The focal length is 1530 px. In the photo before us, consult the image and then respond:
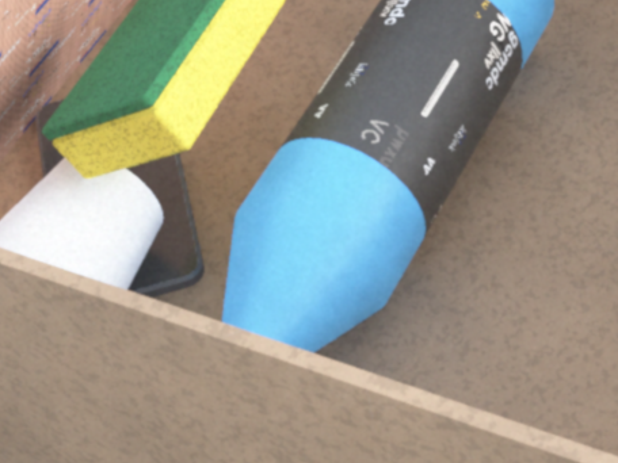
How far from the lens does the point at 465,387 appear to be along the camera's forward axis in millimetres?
654

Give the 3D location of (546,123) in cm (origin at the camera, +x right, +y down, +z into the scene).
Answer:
(11.7, -5.3, 74.2)

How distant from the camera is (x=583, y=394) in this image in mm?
642

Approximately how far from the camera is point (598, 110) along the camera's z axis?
74.2 cm

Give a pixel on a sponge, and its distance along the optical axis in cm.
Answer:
[167, 65], 63.0 cm

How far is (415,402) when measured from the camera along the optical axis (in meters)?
0.397

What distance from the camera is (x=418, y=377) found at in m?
0.662

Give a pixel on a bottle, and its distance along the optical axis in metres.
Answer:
[385,138], 0.656 metres

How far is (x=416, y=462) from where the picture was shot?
1.382 feet

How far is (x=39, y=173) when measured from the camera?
0.779 metres

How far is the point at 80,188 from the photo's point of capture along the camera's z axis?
673 mm
